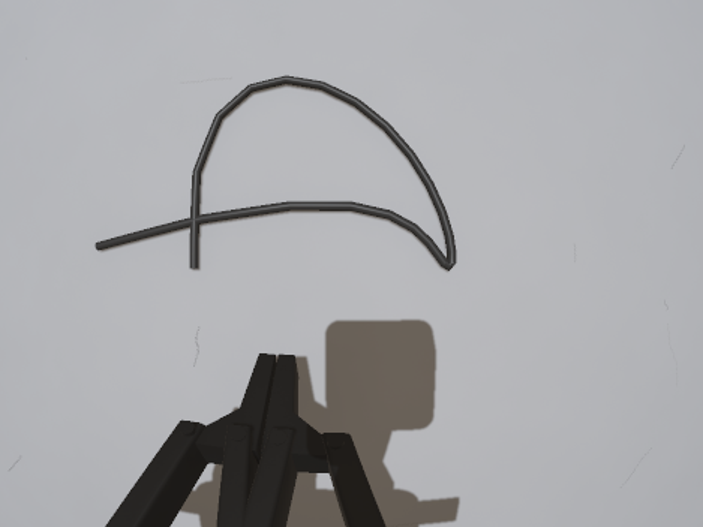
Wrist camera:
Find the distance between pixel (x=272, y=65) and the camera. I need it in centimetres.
15.2 cm.
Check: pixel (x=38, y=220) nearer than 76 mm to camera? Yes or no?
No.
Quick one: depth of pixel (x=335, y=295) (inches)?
5.9 in.
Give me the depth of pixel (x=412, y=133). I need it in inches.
6.0 in.
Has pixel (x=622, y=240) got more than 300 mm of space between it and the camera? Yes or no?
No.
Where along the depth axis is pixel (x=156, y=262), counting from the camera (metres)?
0.149 m.
